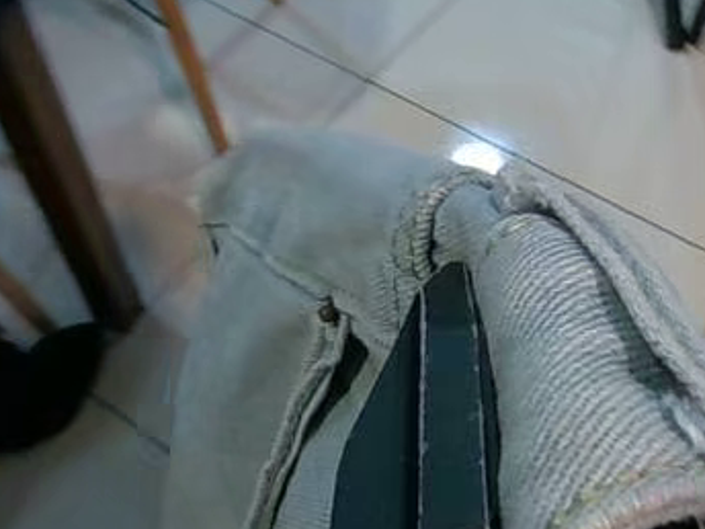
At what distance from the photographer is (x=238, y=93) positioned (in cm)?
113.6

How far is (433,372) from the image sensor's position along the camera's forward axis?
0.08 m

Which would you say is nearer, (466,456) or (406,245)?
(466,456)

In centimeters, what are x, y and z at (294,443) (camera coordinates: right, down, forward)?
(-0.8, 2.6, 12.9)

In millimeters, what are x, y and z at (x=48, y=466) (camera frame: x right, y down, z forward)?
(-300, 198, 894)

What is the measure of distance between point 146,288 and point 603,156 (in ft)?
1.96

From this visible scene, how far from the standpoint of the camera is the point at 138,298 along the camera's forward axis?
942mm

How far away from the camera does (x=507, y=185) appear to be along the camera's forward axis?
10.2 centimetres

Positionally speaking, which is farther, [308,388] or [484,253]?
[308,388]

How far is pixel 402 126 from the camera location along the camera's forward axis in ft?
3.64

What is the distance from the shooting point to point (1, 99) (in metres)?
0.65

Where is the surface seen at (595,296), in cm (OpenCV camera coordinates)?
(2.2, 0.3, 7.6)

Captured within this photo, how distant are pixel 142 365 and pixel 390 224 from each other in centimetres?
85.4

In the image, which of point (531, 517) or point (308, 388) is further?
point (308, 388)

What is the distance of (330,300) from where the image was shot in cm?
13.1

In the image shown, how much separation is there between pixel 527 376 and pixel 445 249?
0.124 ft

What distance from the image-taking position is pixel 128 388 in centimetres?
92.5

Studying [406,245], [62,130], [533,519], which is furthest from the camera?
[62,130]

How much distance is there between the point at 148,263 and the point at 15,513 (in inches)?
11.24

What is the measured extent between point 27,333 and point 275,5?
585 mm

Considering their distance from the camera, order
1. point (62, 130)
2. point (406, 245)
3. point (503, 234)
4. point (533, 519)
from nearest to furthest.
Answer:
point (533, 519) → point (503, 234) → point (406, 245) → point (62, 130)

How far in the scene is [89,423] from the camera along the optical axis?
91.0 cm
